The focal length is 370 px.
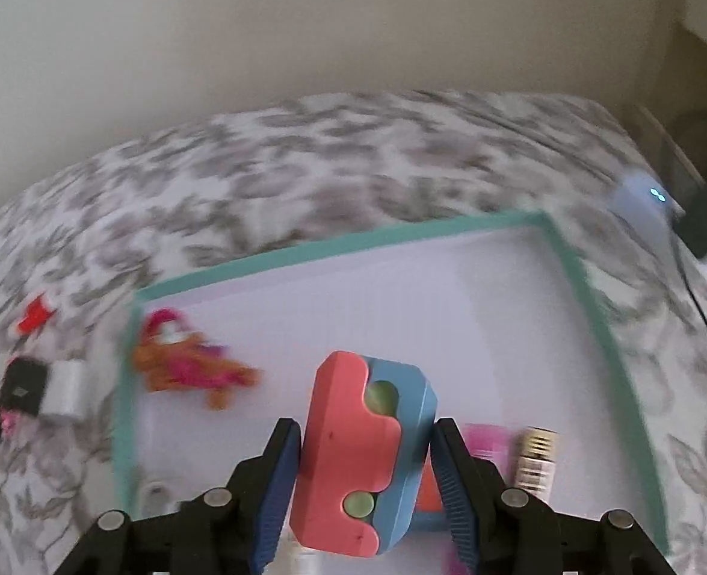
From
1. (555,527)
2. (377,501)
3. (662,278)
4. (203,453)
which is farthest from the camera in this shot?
(662,278)

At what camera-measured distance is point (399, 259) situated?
0.795 ft

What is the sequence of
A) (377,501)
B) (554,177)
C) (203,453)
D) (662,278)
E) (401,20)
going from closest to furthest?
1. (377,501)
2. (203,453)
3. (662,278)
4. (554,177)
5. (401,20)

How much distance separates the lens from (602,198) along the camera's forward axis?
0.880ft

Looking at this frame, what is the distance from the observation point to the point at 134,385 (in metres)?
0.201

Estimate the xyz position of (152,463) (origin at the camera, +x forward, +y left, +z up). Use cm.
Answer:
(18.6, 12.6, -10.5)

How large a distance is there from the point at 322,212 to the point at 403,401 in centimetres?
19.2

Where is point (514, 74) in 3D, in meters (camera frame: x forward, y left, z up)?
(0.392, -0.203, 0.284)

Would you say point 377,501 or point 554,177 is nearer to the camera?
point 377,501

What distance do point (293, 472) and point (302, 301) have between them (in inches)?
5.65

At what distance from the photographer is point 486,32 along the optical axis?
35.3 centimetres

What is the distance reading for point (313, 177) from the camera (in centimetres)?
30.5

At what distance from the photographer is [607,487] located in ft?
0.486

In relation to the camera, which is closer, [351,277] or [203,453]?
[203,453]

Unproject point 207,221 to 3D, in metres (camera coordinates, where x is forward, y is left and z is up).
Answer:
(0.289, 0.120, 0.057)

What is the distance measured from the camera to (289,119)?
369 millimetres

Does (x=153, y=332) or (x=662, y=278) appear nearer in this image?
(x=153, y=332)

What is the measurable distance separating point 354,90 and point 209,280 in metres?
0.326

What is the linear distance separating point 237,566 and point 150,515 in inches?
6.16

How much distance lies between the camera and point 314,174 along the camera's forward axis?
0.307 m

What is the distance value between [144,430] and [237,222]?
0.552 ft

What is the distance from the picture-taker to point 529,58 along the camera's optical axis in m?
0.372

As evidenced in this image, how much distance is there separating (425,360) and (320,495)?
121mm
